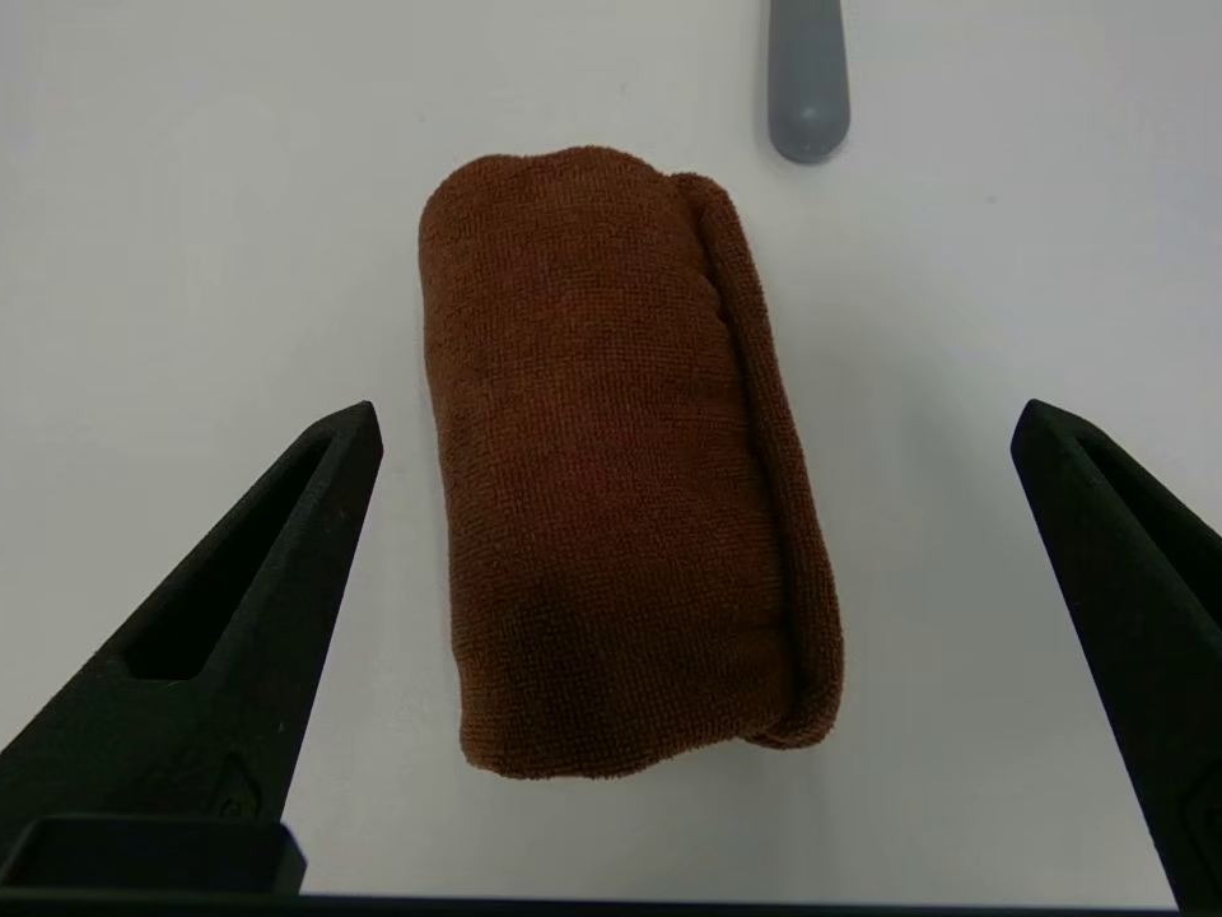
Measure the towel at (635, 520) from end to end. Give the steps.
Physical size: about 12.9 cm
Edge pixels: (600, 147), (658, 762)
Size in pixels = sqrt((658 - 600)^2 + (762 - 147)^2) = 618 px
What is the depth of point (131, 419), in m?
0.206
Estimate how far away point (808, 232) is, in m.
0.249
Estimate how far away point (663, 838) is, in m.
0.195
